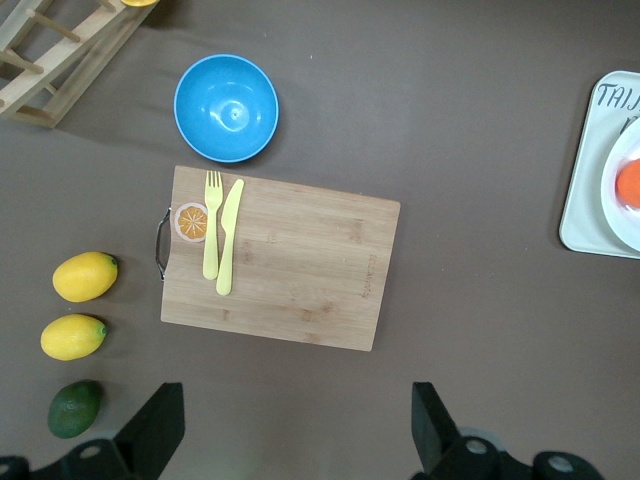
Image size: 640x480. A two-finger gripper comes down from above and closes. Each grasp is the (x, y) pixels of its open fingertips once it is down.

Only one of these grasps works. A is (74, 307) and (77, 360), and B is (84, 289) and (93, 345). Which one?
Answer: A

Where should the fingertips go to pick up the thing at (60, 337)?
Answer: [[57, 310], [96, 357]]

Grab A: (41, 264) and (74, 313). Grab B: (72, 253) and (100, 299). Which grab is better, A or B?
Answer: B

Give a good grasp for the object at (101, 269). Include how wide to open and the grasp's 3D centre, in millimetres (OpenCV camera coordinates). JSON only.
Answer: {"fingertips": [[74, 249], [103, 300]], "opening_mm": 85, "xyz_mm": [-342, 45, 563]}

